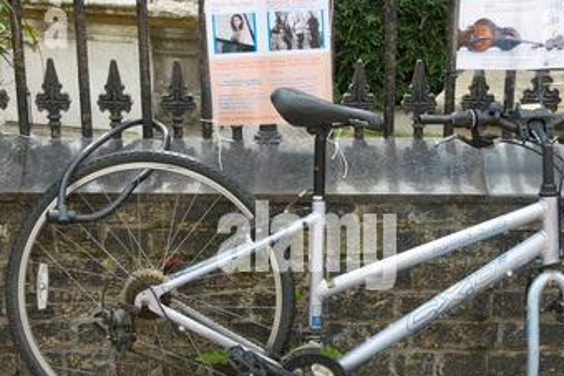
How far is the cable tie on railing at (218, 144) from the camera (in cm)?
383.6
